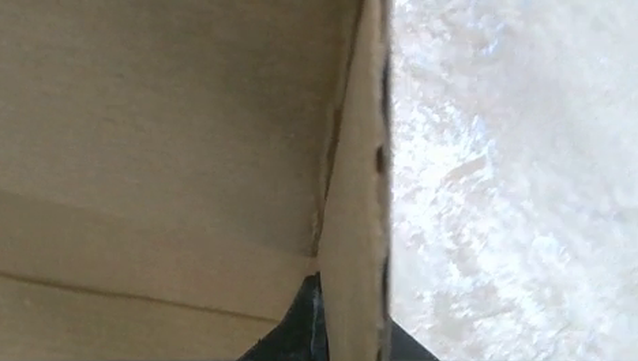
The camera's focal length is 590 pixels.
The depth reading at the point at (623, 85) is 26 cm.
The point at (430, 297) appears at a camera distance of 23 cm.
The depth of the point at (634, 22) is 27 cm.
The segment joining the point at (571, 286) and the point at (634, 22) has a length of 13 cm.
